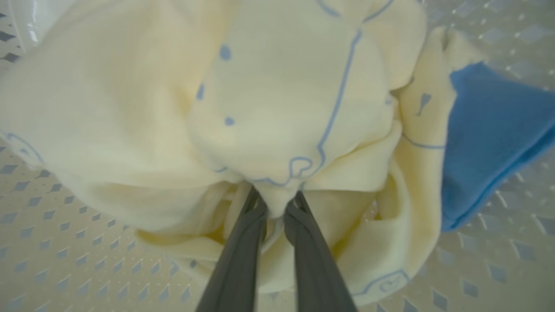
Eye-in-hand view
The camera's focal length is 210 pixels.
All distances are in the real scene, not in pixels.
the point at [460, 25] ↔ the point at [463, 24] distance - 0.003 metres
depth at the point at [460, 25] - 0.166 metres
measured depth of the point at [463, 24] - 0.166 metres
